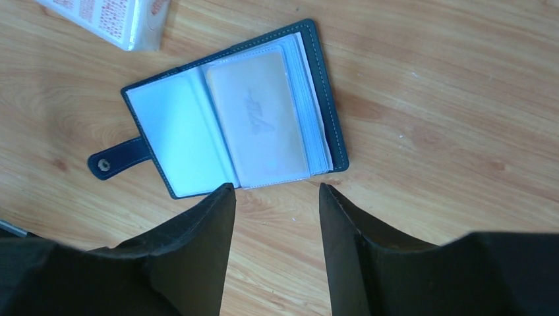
At full length, the tan credit card measures close to 9.2 centimeters.
The width of the tan credit card is 5.4 centimeters.
